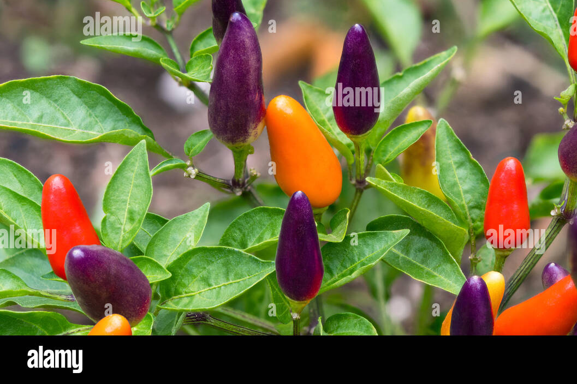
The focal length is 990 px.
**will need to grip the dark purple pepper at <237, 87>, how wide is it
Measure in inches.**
0.5 inches

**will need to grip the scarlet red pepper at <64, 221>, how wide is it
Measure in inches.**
0.4 inches

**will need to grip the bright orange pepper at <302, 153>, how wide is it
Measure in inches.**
0.5 inches

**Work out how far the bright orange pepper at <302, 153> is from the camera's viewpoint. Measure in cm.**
23.6 centimeters

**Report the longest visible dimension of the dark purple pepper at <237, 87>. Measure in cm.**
3.1 centimeters

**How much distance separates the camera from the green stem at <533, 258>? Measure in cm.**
24.4 centimeters

